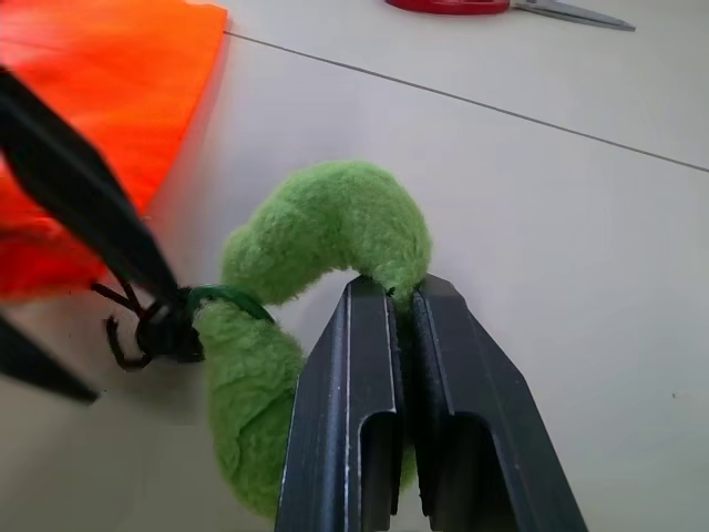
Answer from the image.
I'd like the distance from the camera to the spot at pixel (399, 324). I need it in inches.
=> approx. 3 inches
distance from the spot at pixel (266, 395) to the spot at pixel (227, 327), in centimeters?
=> approx. 2 centimeters
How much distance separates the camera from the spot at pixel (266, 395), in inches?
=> approx. 3 inches
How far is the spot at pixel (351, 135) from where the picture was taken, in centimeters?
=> approx. 20 centimeters
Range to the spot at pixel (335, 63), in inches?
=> approx. 9 inches
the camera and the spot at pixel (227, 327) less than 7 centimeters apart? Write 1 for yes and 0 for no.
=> 0
